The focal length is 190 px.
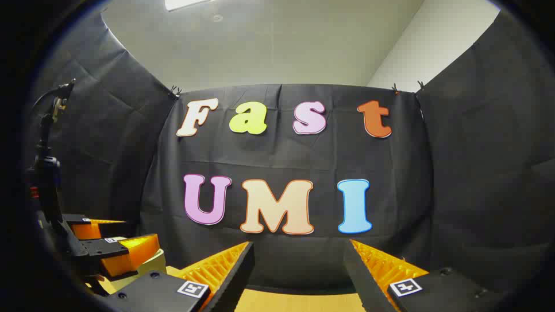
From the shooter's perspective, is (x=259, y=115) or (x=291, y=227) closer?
(x=291, y=227)

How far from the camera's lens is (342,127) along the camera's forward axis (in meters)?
0.981

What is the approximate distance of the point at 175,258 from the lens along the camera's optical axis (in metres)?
0.880

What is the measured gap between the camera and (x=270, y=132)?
107.6 cm

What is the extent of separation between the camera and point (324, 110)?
41.53 inches

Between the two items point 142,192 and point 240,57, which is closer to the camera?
point 142,192

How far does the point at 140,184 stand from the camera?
1083 millimetres

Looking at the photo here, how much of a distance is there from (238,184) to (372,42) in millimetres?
2213

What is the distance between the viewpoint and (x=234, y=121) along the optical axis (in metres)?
1.163

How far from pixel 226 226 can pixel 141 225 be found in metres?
0.737

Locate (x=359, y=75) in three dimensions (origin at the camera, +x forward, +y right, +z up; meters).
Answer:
(2.262, 1.106, 1.304)

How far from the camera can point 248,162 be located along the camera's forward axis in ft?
3.362

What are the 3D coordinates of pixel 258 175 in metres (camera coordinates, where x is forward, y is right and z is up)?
(0.978, -0.097, -0.114)

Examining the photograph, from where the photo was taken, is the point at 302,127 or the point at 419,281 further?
the point at 302,127

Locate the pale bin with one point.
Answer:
[156,263]

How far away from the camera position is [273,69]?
229.9 cm

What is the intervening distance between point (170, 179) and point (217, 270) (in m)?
1.186

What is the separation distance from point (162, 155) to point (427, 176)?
64.33 inches
